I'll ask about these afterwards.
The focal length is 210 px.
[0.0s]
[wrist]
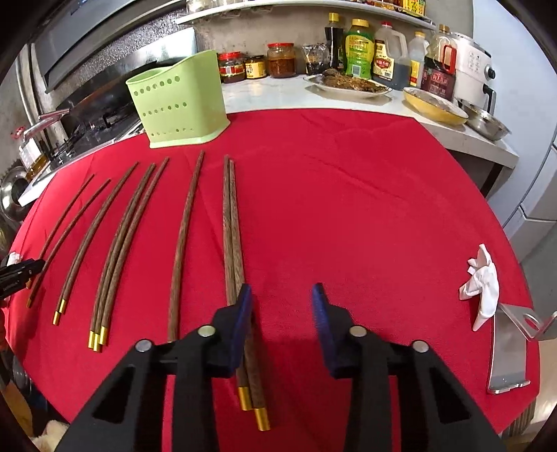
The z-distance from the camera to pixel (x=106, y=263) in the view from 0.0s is 15.6 cm.
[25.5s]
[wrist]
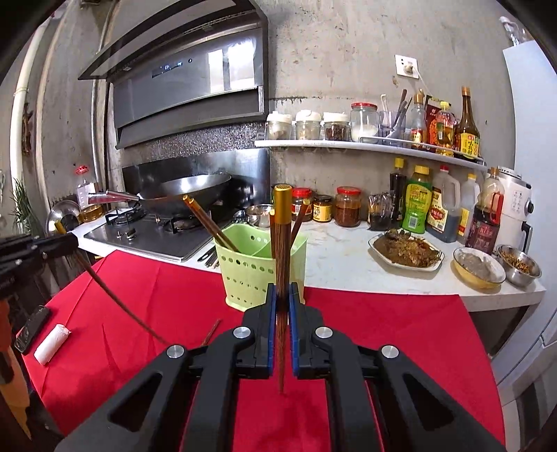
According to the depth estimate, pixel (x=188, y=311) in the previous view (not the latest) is 13.6 cm from the camera.
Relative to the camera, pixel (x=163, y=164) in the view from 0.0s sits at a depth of 25.0 cm.
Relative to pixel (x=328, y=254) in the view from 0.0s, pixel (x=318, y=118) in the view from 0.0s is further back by 14.6 cm.
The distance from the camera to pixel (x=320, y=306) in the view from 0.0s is 9.6 cm.
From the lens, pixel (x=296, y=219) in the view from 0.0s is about 18.0 cm away.
